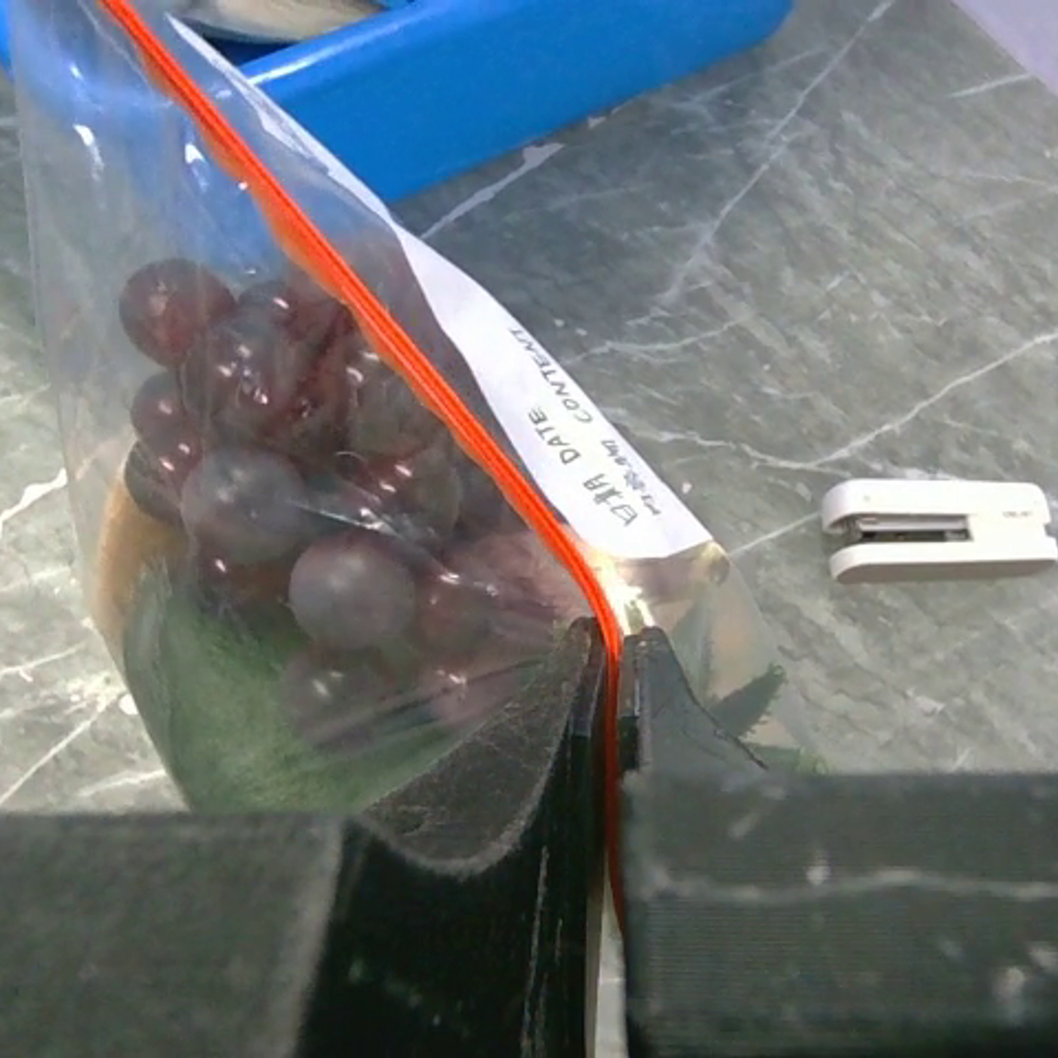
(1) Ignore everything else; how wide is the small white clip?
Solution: 1.6 in.
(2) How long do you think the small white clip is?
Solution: 3.8 in.
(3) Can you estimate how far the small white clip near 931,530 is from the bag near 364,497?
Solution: 11.6 in.
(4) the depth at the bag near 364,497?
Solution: 6.8 in.
